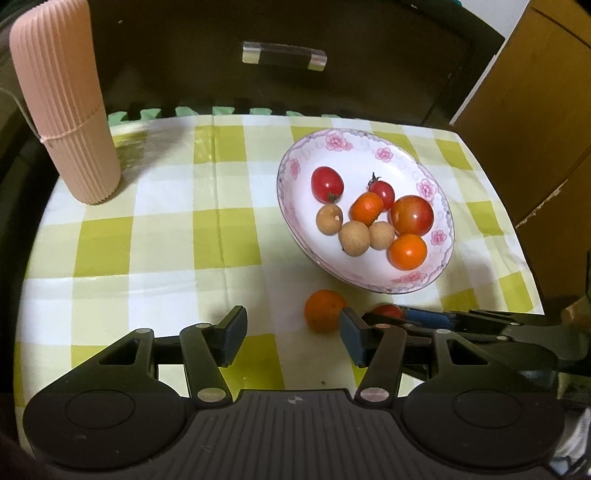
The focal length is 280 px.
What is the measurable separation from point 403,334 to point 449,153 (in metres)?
0.369

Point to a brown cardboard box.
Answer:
(536, 111)

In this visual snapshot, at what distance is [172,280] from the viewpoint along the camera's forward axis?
0.657ft

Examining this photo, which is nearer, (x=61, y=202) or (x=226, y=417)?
(x=226, y=417)

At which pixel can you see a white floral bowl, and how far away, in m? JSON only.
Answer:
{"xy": [292, 166], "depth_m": 0.246}

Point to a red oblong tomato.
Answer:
(388, 311)

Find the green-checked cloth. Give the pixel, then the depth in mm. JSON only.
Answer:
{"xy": [166, 240], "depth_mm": 214}

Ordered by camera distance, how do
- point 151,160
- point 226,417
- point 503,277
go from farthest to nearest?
1. point 503,277
2. point 151,160
3. point 226,417

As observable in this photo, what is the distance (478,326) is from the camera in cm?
16.0

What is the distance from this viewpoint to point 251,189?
0.839 feet

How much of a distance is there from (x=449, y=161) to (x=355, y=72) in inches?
7.42

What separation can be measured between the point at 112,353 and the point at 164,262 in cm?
14.0

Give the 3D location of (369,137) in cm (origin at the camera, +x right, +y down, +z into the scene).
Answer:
(8.3, -12.5, 28.2)

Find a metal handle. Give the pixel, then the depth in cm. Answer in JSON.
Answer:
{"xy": [284, 55], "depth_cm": 23.6}

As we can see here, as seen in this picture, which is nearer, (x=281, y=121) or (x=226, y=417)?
(x=226, y=417)

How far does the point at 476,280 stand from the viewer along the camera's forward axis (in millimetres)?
268

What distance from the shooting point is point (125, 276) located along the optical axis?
0.190 m

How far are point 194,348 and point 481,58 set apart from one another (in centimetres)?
43.6

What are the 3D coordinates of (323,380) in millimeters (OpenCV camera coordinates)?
(22, 100, 194)

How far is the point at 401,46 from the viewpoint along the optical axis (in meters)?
0.242

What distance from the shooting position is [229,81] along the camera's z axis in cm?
26.9

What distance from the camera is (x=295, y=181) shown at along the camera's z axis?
250mm

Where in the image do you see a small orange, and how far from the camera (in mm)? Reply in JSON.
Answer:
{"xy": [324, 310], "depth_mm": 196}
